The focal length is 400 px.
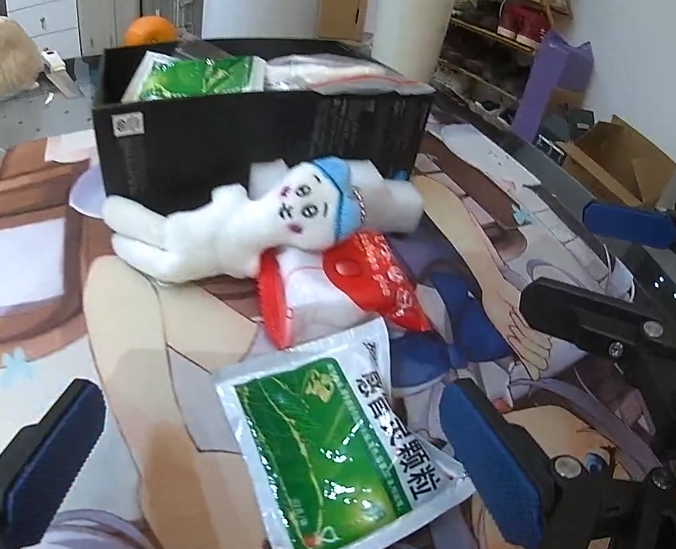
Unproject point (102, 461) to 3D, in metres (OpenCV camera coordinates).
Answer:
(-0.077, 0.065, 0.108)

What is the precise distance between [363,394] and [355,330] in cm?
2.9

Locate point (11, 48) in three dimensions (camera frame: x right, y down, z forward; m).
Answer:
(-0.346, -0.253, 0.276)

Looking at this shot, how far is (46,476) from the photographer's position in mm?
61

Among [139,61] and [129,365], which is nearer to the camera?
[129,365]

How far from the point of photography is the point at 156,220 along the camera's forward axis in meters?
0.156

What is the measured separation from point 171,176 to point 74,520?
0.491 feet

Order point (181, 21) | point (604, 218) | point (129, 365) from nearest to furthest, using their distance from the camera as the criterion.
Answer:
point (129, 365)
point (604, 218)
point (181, 21)

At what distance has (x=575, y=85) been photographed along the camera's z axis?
1.232 meters

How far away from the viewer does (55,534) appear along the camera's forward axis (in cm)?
8.4

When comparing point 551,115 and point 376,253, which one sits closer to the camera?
point 376,253

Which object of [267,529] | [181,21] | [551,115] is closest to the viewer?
[267,529]

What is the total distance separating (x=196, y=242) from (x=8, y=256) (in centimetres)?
11.2

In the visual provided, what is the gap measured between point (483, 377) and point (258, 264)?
112mm

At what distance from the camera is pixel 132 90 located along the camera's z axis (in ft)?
0.638

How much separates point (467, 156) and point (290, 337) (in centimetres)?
26.0

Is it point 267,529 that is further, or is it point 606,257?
point 606,257

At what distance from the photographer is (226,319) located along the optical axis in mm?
163

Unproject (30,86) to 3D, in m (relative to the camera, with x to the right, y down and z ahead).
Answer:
(-0.336, -0.215, 0.314)

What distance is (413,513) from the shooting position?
4.43 inches

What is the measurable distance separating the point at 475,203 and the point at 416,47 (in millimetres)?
205

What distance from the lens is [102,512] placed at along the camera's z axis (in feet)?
0.314

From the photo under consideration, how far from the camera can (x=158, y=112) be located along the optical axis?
14.5 centimetres
